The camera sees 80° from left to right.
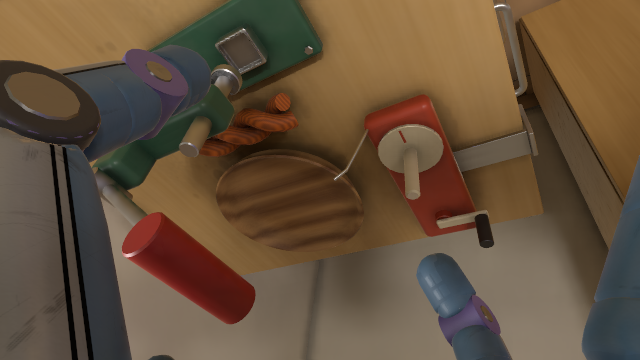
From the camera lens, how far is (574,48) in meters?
0.88

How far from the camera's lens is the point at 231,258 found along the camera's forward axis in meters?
0.78

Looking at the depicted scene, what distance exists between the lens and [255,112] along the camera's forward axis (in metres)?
0.47

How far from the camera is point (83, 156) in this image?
0.07m

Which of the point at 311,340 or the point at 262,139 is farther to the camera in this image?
the point at 311,340

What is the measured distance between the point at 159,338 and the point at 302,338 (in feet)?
1.56

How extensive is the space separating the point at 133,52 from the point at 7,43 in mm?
510

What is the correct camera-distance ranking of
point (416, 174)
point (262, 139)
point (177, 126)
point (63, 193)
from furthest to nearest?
point (262, 139) > point (416, 174) > point (177, 126) > point (63, 193)

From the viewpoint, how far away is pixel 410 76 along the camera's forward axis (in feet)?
1.44

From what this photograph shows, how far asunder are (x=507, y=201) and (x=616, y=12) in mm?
671

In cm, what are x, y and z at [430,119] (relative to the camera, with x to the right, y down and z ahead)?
(12.9, -7.1, 44.4)

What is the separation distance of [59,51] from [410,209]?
52.9 cm

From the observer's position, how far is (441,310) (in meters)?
0.18

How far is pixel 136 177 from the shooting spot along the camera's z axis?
1.119 feet

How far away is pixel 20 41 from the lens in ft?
1.54

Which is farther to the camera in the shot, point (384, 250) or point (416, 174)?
point (384, 250)

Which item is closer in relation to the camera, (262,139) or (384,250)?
(262,139)

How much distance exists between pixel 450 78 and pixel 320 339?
2.800 ft

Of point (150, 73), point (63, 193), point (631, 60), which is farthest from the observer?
point (631, 60)

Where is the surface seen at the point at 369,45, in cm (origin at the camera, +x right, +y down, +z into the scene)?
(5.4, -14.8, 41.8)

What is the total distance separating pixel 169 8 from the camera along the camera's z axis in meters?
0.41

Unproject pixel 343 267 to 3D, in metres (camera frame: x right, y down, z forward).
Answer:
(0.073, 0.273, 1.188)

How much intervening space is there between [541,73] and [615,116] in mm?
336
